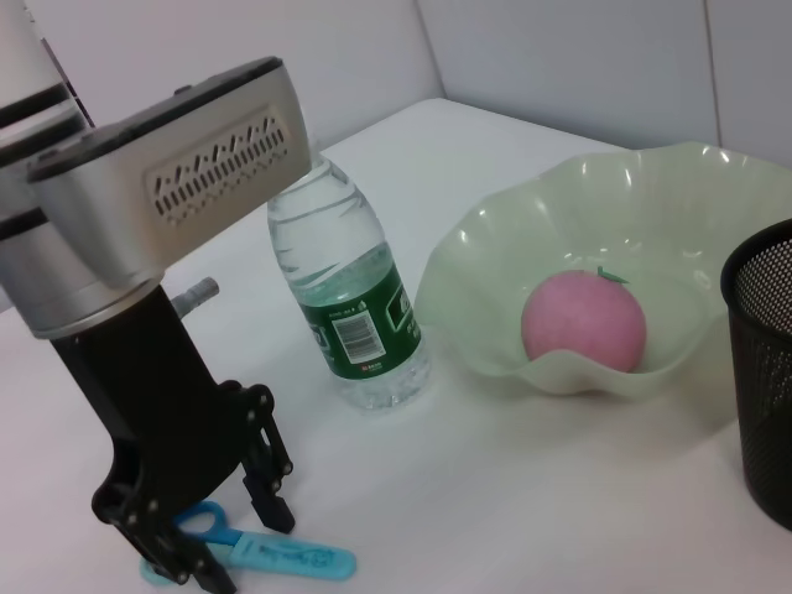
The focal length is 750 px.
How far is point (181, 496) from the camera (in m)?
0.315
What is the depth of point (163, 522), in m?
0.314
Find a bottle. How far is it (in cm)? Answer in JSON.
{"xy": [353, 309], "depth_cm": 40.1}
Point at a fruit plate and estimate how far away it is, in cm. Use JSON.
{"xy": [582, 248], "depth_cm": 49.1}
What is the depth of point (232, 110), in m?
0.276
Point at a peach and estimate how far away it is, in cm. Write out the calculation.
Location: (582, 324)
Edges: (522, 310), (646, 326)
Size in the image = sqrt((646 - 522)**2 + (326 - 310)**2) = 125 px
Actual size ~ 6.2 cm
Depth = focal length * actual size / size in the image = 750 * 6.2 / 125 = 37.2 cm
